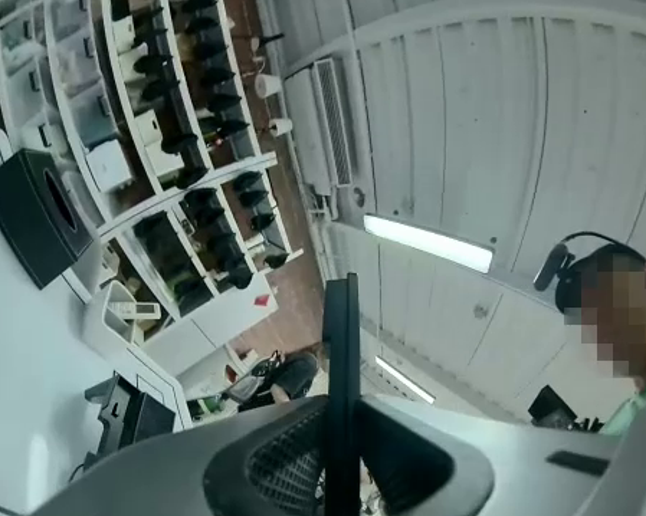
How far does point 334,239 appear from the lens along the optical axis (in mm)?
3434

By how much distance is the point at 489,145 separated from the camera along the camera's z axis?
4.067 feet

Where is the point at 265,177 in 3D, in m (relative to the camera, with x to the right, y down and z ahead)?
(-0.521, -0.733, 1.917)

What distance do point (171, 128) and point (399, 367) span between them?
446.2 centimetres

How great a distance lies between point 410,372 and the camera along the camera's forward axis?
10.264ft

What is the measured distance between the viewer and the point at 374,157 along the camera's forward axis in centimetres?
214.4

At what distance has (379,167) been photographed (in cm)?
216.1

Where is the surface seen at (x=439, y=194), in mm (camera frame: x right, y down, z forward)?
(1014, -583, 1749)

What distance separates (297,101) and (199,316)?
8.109 ft

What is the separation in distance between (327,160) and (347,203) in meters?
0.667

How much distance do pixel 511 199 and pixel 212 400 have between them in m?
2.474

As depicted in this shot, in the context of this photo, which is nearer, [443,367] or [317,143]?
[317,143]

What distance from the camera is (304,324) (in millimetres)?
3702

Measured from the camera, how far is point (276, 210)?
2078 mm

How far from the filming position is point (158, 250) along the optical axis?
1528mm

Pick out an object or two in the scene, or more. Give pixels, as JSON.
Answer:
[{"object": "handset", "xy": [340, 349]}]

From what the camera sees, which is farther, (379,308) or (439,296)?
(379,308)

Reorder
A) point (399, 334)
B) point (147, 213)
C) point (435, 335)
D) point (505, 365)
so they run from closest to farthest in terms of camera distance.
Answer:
point (147, 213)
point (505, 365)
point (435, 335)
point (399, 334)
